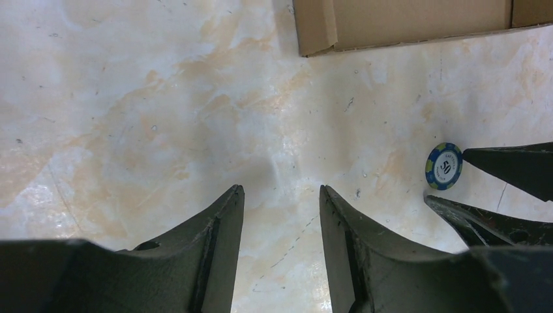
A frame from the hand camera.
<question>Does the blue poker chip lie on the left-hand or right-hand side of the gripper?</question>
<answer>right</answer>
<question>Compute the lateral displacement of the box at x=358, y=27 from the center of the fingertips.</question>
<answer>right by 4.9 cm</answer>
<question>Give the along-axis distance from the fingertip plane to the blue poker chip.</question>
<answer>around 6.2 cm</answer>
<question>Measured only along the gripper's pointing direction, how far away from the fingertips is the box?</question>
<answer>around 9.7 cm</answer>
